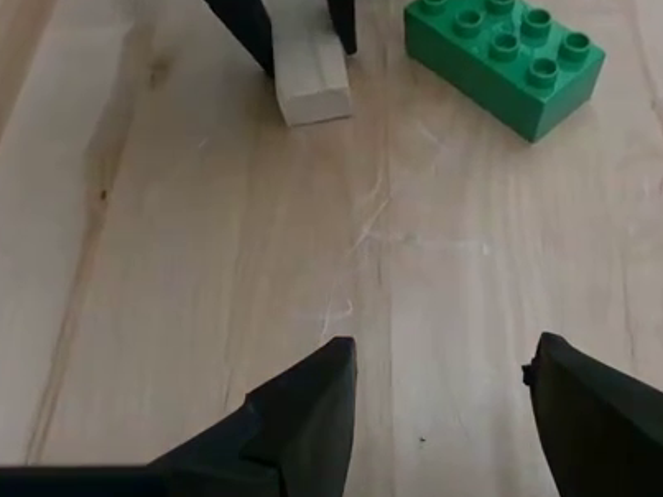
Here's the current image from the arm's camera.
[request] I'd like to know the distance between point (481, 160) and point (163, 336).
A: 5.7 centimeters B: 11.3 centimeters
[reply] B
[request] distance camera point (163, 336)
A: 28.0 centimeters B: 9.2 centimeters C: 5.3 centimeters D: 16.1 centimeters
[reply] D
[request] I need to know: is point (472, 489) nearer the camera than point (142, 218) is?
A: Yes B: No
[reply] A
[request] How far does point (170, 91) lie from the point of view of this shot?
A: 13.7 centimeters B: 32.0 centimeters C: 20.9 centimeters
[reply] C
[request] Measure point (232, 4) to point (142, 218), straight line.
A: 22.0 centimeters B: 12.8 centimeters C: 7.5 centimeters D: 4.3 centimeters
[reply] C
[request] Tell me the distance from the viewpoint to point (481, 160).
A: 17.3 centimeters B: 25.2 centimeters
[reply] A
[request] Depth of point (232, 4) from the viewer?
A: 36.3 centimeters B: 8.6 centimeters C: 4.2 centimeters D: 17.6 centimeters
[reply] D
